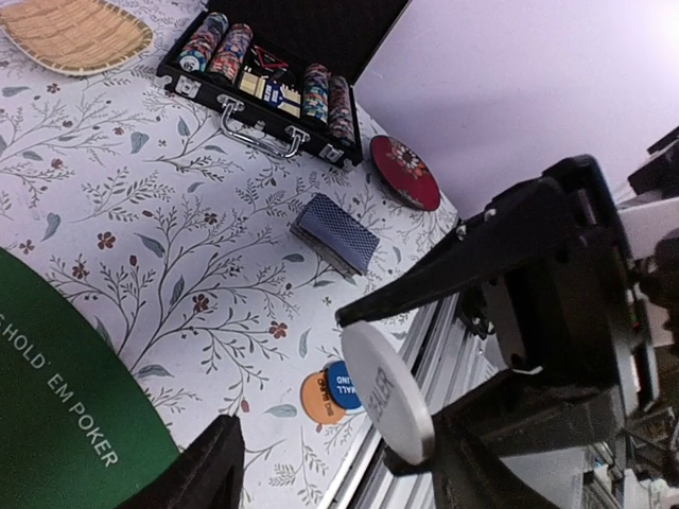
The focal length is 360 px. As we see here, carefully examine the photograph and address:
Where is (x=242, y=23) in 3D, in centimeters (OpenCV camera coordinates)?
(-14.8, -35.5, 48.0)

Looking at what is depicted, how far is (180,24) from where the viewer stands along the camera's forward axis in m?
0.46

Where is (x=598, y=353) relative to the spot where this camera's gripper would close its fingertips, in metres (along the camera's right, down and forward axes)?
(0.089, -0.016, 0.004)

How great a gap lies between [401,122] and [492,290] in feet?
1.95

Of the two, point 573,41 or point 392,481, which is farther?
point 573,41

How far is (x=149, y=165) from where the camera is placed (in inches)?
12.36

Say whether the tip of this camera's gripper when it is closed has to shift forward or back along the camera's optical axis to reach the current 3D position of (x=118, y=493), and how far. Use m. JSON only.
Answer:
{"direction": "forward", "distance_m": 0.074}

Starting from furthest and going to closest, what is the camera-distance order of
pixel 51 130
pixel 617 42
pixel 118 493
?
pixel 617 42
pixel 51 130
pixel 118 493

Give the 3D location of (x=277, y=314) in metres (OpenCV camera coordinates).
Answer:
(-0.054, 0.059, 0.324)

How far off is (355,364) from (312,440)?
217 millimetres

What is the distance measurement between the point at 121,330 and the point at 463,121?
0.65 m

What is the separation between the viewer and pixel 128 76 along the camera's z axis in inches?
13.74

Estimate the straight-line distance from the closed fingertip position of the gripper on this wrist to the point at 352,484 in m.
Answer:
0.24

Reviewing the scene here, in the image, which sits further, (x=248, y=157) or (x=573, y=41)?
(x=573, y=41)

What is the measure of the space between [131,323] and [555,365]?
269 mm

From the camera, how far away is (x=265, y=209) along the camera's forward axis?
38.0 centimetres

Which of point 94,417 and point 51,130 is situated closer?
point 94,417

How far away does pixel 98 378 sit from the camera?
0.660 ft

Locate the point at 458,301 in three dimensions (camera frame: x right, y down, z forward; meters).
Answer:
(0.181, 0.077, 0.510)

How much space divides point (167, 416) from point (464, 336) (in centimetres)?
39.8

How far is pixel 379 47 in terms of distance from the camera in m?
0.61

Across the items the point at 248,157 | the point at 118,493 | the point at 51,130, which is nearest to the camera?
the point at 118,493

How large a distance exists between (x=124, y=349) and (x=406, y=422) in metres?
0.23

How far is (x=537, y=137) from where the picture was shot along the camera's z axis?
1.993 feet

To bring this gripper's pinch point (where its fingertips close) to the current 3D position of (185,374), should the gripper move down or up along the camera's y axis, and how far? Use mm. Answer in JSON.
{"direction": "down", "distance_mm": 42}

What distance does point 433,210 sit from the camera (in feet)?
1.90

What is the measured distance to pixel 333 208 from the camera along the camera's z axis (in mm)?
401
